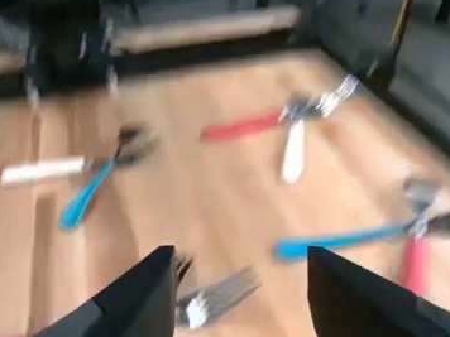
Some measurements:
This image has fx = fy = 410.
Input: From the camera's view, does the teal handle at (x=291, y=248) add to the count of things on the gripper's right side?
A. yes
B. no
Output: A
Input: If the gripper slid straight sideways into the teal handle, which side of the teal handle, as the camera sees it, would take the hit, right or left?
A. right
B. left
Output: B
